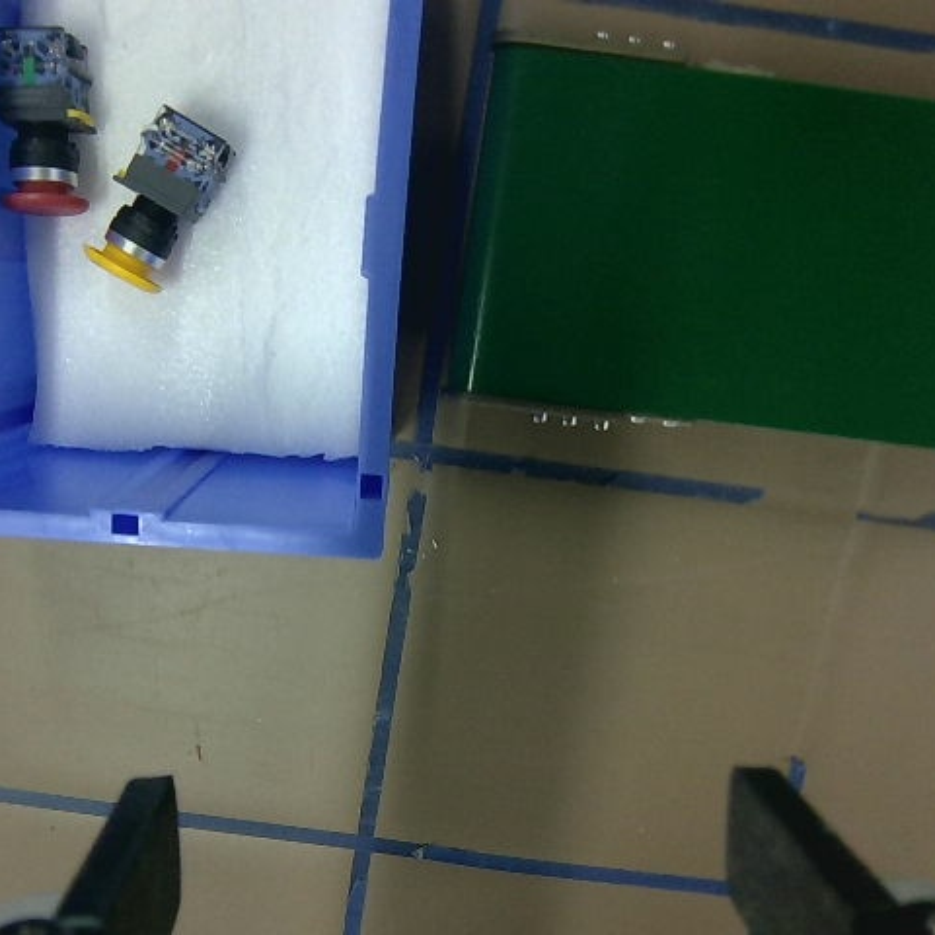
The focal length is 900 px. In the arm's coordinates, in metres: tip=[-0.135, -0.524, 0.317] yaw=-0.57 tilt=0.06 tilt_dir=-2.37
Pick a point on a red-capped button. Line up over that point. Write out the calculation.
Red-capped button: pixel (45, 139)
Where the gripper would land: (411, 470)
Error right in the picture: about -0.163 m
Error up in the picture: about 0.164 m
Picture right, in the arm's axes = (cos(yaw), sin(yaw)) = (cos(-0.57), sin(-0.57)) = (0.842, -0.540)
Picture up, in the arm's axes = (-sin(yaw), cos(yaw)) = (0.540, 0.842)
Move = error right * picture right + error up * picture up = -0.163 * (0.842, -0.540) + 0.164 * (0.540, 0.842) = (-0.049, 0.226) m
Goal = tip + move = (-0.135, -0.524) + (-0.049, 0.226) = (-0.184, -0.298) m
Length of the move = sqrt((-0.049)^2 + 0.226^2) = 0.231 m
Lined up to begin with (within 0.02 m)? 0.231 >= 0.02, so no
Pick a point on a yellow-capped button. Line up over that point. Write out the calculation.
Yellow-capped button: pixel (152, 193)
Where the gripper would land: (411, 470)
Error right in the picture: about -0.115 m
Error up in the picture: about 0.139 m
Picture right, in the arm's axes = (cos(yaw), sin(yaw)) = (cos(-0.57), sin(-0.57)) = (0.842, -0.540)
Picture up, in the arm's axes = (-sin(yaw), cos(yaw)) = (0.540, 0.842)
Move = error right * picture right + error up * picture up = -0.115 * (0.842, -0.540) + 0.139 * (0.540, 0.842) = (-0.022, 0.179) m
Goal = tip + move = (-0.135, -0.524) + (-0.022, 0.179) = (-0.157, -0.345) m
Length of the move = sqrt((-0.022)^2 + 0.179^2) = 0.180 m
Lined up to begin with (within 0.02 m)? 0.180 >= 0.02, so no
